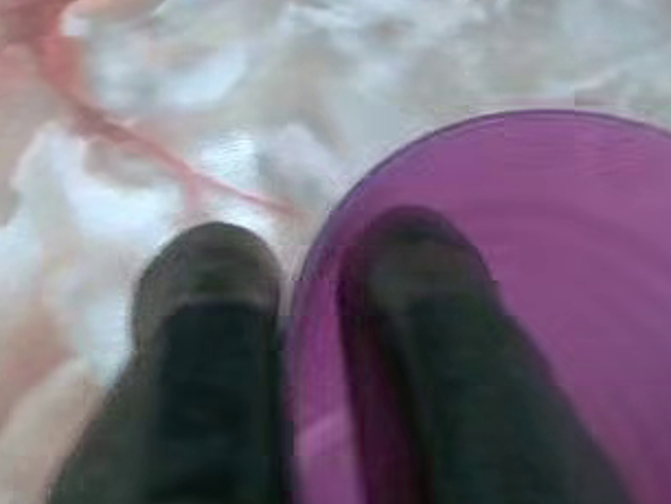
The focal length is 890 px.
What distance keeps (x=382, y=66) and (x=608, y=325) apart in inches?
4.47

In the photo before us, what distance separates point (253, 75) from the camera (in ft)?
0.737

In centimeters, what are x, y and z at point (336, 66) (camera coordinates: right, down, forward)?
(0.0, -4.7, 23.0)

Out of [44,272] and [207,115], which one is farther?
[207,115]

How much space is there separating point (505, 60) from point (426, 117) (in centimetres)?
3.1

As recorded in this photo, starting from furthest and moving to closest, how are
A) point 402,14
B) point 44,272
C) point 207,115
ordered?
1. point 402,14
2. point 207,115
3. point 44,272

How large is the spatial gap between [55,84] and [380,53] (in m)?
0.082

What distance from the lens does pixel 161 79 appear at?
220 mm

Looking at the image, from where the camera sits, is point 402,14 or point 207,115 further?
point 402,14

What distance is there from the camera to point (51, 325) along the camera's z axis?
0.181 m

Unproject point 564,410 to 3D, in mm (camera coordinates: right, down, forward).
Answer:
(19, 13, 74)

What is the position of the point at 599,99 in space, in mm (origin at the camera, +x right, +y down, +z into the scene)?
(68, -39, 237)

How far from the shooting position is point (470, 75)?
9.23 inches

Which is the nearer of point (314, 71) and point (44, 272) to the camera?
point (44, 272)

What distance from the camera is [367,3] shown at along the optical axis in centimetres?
24.4

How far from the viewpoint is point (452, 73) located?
23.4 centimetres

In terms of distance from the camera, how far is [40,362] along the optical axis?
17.6 centimetres

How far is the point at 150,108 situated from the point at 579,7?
0.123 m

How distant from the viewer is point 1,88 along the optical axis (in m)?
0.213

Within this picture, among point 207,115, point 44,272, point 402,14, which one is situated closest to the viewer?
point 44,272

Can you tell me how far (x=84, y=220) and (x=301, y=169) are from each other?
52 millimetres

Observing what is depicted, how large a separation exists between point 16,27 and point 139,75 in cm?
3.5

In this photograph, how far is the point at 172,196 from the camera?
0.663 feet
